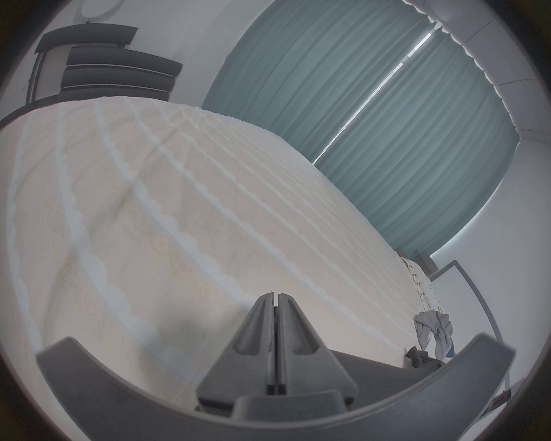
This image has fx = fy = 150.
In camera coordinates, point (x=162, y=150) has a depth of 187 millimetres.
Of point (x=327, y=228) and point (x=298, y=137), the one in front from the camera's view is point (x=327, y=228).
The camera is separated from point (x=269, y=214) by 252 millimetres.
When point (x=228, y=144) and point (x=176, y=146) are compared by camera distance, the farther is point (x=228, y=144).
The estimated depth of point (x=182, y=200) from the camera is 158 millimetres.
